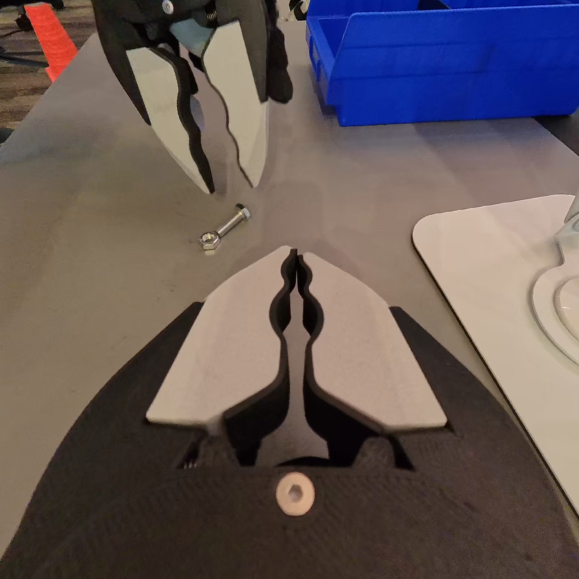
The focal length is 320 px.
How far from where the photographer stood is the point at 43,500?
0.055 m

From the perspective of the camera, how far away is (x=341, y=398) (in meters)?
0.071

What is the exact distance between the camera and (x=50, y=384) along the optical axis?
0.599 ft

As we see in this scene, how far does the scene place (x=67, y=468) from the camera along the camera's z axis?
59 mm

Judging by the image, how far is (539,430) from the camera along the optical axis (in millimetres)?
159

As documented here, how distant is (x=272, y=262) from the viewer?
11.6cm

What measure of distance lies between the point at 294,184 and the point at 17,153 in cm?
28.4

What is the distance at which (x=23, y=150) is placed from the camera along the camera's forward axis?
1.045 feet

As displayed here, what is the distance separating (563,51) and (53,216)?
1.570 feet

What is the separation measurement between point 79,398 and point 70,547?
156 mm

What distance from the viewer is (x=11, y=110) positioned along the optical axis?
6.392 feet

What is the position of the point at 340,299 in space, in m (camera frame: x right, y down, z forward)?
(0.016, 0.003, 0.098)

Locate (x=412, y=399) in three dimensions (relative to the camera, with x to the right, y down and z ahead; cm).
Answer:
(2.7, 2.4, 7.0)

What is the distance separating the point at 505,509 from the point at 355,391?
0.031 metres

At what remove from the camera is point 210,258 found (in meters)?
0.233

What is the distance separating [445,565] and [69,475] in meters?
0.062

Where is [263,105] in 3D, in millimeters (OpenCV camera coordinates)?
(-15, -112, 185)
